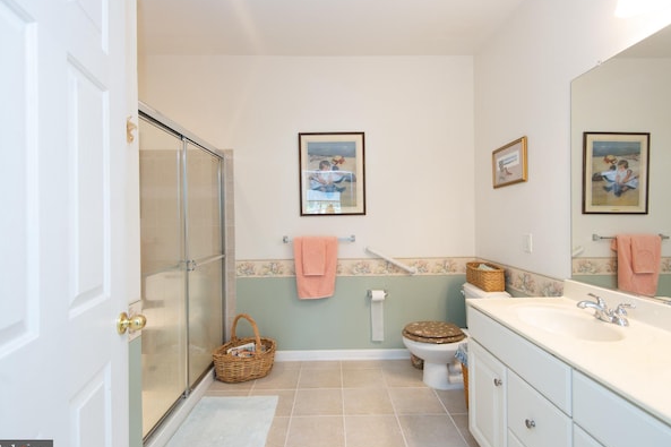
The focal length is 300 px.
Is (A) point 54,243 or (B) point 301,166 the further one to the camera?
(B) point 301,166

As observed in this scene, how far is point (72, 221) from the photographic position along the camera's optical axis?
645 mm

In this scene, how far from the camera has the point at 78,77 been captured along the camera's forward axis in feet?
2.23

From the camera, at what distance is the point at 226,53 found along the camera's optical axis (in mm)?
2514

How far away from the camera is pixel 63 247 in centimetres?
61

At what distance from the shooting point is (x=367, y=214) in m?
2.57

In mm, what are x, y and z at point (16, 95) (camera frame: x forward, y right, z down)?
(500, -525, -211)

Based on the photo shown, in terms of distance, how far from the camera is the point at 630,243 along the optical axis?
1.28 metres

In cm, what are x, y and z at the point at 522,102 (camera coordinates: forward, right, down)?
(191, 119, -77)

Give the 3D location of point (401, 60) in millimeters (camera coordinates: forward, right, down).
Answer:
(2554, 558, -1380)

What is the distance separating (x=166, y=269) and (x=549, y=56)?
8.13 feet

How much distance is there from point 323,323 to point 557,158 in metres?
2.02

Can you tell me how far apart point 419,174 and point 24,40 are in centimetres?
241

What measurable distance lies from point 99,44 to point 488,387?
1841mm

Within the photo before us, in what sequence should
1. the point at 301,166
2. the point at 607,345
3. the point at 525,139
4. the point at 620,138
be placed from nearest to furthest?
1. the point at 607,345
2. the point at 620,138
3. the point at 525,139
4. the point at 301,166

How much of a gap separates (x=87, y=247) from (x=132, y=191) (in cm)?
40

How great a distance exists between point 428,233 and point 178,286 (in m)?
1.93

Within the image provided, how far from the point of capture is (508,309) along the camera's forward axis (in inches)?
54.0

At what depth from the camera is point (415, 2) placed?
6.28 feet

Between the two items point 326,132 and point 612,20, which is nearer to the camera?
point 612,20

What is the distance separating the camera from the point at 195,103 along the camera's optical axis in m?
2.55

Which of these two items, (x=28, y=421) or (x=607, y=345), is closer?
(x=28, y=421)

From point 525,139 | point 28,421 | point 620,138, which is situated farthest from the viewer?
point 525,139
